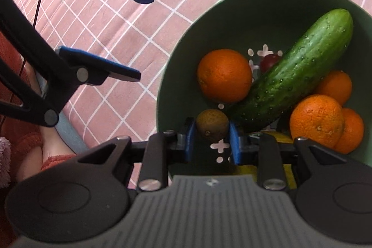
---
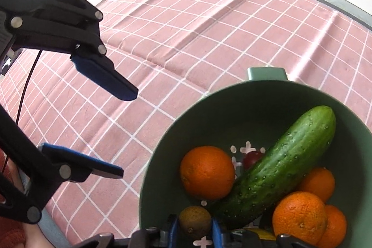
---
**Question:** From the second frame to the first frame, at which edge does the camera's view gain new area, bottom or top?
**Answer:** bottom

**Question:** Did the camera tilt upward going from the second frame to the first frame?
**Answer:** no

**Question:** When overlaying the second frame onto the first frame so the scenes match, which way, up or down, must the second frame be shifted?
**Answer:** up

